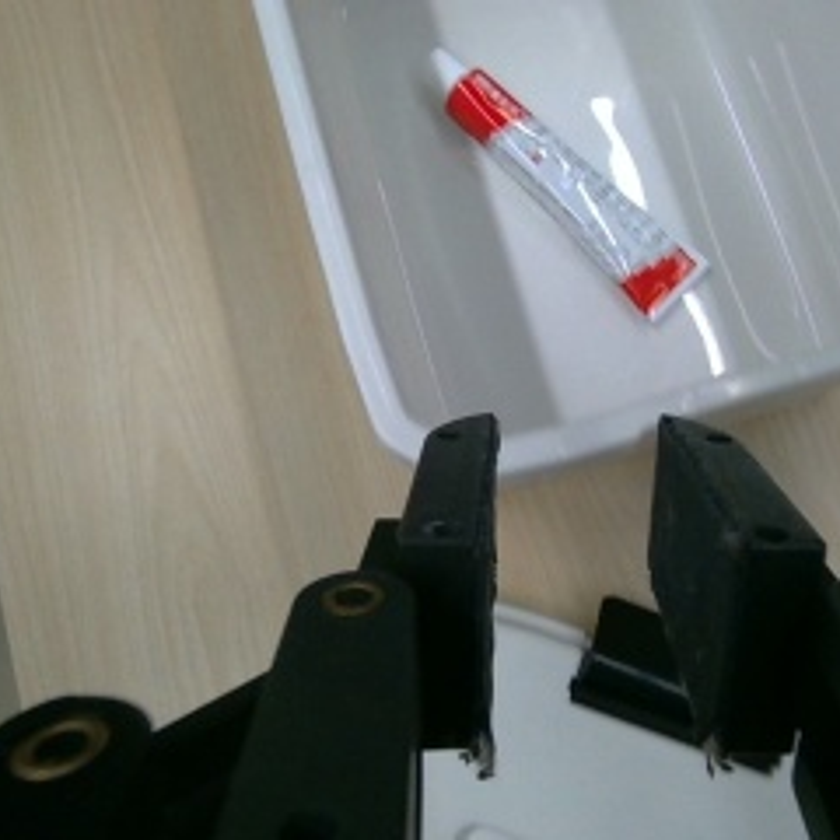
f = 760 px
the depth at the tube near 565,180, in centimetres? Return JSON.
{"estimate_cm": 30.2}
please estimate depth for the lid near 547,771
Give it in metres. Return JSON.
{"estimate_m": 0.241}
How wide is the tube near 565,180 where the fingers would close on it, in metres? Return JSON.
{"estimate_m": 0.025}
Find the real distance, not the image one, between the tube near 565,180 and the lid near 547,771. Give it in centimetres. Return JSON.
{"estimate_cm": 21.6}
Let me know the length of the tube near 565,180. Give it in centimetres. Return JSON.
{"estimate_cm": 14.0}
